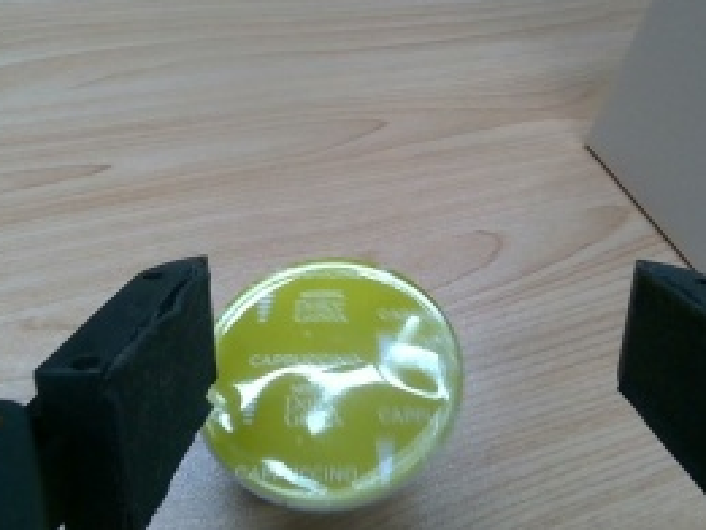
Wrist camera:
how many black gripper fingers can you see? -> two gripper fingers
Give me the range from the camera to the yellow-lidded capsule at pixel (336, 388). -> approximately 9.9 cm
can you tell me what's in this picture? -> a shiny yellow-green cappuccino capsule sits on a light wood-grain surface between two black gripper fingers, with part of a plain grey object at the upper right.
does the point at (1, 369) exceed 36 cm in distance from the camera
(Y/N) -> N
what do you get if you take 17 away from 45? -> 45 minus 17 is 28.
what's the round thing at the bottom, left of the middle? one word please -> capsule
